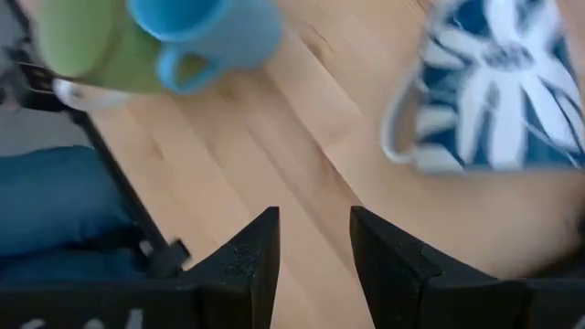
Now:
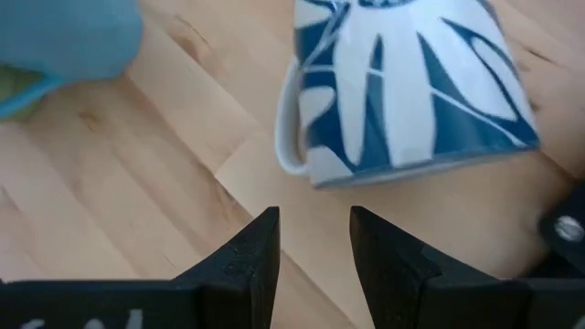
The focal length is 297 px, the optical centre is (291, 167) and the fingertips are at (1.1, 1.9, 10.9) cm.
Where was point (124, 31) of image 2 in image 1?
[265, 32]
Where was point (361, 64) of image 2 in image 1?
[479, 100]
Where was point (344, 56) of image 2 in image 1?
[470, 92]
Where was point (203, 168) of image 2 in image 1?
[315, 145]
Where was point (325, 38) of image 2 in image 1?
[457, 78]
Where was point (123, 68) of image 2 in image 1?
[262, 63]
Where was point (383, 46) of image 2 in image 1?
[500, 95]
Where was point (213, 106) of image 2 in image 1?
[330, 99]
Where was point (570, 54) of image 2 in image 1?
out of view
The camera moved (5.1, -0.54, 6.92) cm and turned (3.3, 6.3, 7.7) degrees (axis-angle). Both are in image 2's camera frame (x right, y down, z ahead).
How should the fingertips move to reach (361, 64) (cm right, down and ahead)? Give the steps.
In image 1: (479, 100)
Lens distortion: small
Without the rotation = (479, 100) rotated by (-3.3, -6.3, -7.7) degrees = (426, 100)
Disparity in x = 426 - 361 = 65 px
Pixels from centre = 426 - 291 = 135 px
Depth = (focal length * move right - pixels from centre * move ahead) / disparity = (297 * 5.1 - 135 * 6.92) / 65 = (1514.7 - 934.2) / 65 = 580.5 / 65 = 8.9 cm
Right of the camera = (x - centre x) * depth / focal length = (361 - 291) * 8.9 / 297 = 2.1 cm
Down from the camera = (y - centre y) * depth / focal length = (64 - 167) * 8.9 / 297 = -3.1 cm
From the fingertips = (right, down, depth) - fingertips = (2.1, -3.1, 8.9) - (1.1, 1.9, 10.9) = (1.0, -5.0, -2.0) cm
Between the fingers? no
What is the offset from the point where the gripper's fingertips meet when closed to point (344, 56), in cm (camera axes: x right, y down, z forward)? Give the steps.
In image 1: (470, 92)
Lens distortion: small
Without the rotation = (470, 92) rotated by (-3.3, -6.3, -7.7) degrees = (417, 94)
Disparity in x = 417 - 344 = 73 px
Pixels from centre = 417 - 291 = 126 px
Depth = (focal length * move right - pixels from centre * move ahead) / disparity = (297 * 5.1 - 126 * 6.92) / 73 = (1514.7 - 871.92) / 73 = 642.78 / 73 = 8.8 cm
Right of the camera = (x - centre x) * depth / focal length = (344 - 291) * 8.8 / 297 = 1.6 cm
Down from the camera = (y - centre y) * depth / focal length = (56 - 167) * 8.8 / 297 = -3.3 cm
From the fingertips = (right, down, depth) - fingertips = (1.6, -3.3, 8.8) - (1.1, 1.9, 10.9) = (0.5, -5.2, -2.1) cm
Between the fingers? no
